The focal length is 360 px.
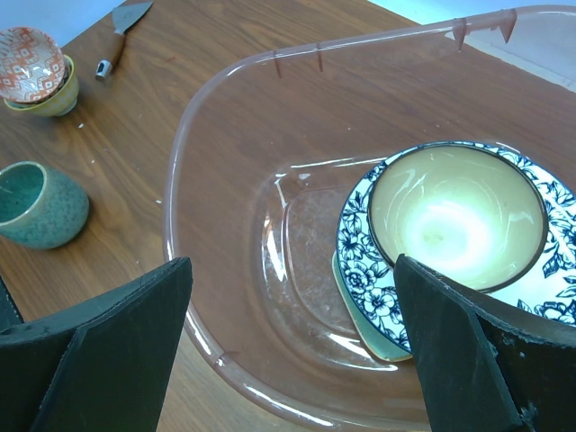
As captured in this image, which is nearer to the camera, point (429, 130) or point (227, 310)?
point (227, 310)

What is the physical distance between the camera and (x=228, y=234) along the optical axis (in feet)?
1.473

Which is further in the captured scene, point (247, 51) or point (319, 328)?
point (247, 51)

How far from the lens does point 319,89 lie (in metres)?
0.371

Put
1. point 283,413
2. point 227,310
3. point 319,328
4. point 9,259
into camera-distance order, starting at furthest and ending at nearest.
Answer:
1. point 9,259
2. point 227,310
3. point 319,328
4. point 283,413

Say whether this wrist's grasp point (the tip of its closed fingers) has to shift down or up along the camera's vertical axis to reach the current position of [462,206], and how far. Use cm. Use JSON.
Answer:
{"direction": "up", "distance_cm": 3.1}

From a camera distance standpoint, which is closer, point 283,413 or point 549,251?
point 283,413

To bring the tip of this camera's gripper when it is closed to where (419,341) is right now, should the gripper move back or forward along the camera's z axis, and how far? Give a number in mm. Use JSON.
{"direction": "back", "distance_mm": 29}

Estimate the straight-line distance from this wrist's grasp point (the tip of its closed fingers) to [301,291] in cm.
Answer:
26.0

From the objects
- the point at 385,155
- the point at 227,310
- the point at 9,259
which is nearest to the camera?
the point at 227,310

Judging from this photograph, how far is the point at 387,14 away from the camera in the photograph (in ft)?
1.846

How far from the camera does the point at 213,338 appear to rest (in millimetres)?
239

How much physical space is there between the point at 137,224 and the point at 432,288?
45.3 cm

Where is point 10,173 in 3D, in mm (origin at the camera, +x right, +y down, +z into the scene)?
(-369, -63, 453)

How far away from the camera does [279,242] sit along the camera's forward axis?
16.98 inches

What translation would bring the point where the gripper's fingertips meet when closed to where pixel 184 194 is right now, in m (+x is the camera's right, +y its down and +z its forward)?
(-0.095, -0.041, 0.158)

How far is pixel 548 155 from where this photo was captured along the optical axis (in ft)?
1.366

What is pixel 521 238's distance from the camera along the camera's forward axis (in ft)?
0.852

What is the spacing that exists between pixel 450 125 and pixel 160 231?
0.404m

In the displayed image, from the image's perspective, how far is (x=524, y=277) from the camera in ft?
0.979

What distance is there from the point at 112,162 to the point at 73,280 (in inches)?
7.22

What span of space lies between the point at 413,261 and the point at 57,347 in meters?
0.112

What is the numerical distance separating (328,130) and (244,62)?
17.7cm

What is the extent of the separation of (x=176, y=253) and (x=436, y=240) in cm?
22.2

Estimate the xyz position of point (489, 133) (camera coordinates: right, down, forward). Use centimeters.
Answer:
(24.4, -11.1, 44.2)

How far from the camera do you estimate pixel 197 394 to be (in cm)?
37.6

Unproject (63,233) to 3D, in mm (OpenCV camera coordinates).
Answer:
(-302, 15, 457)
